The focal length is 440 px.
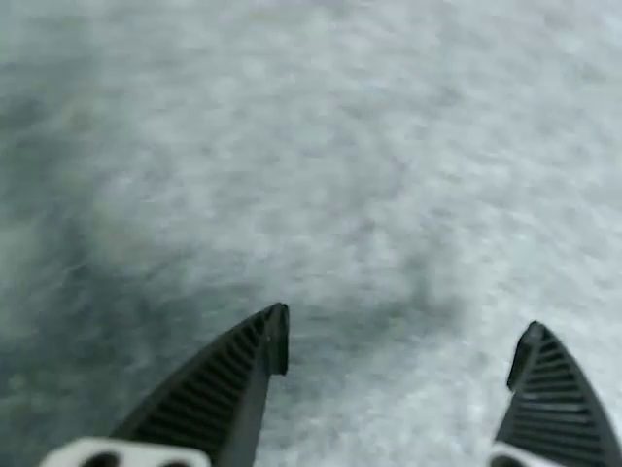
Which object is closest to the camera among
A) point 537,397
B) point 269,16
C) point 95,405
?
point 537,397

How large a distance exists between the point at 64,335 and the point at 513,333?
0.14 m

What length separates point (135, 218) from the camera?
136 mm

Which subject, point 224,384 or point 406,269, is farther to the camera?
point 406,269

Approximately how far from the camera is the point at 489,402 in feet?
0.44

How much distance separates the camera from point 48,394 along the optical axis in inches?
5.00

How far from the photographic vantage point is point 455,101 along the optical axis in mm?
147

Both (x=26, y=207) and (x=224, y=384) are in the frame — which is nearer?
(x=224, y=384)

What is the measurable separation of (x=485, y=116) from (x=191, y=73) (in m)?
0.10

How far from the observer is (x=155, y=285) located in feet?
0.44

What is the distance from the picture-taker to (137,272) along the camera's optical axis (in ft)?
0.44

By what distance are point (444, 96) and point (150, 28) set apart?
100 mm

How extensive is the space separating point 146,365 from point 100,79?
91 mm

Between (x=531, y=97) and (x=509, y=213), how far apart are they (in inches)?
1.60

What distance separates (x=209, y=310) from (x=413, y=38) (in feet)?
0.37

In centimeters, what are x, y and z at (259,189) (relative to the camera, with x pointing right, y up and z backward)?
(-2.0, 1.4, -14.0)

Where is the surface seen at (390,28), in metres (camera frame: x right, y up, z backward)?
(0.023, 0.070, -0.149)

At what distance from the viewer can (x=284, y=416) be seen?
130mm

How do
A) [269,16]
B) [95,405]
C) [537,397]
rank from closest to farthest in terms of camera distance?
[537,397] < [95,405] < [269,16]

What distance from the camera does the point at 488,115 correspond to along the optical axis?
0.15 metres

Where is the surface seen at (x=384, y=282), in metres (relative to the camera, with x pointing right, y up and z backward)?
(0.019, -0.015, -0.138)

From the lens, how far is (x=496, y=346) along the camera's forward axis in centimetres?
13.6
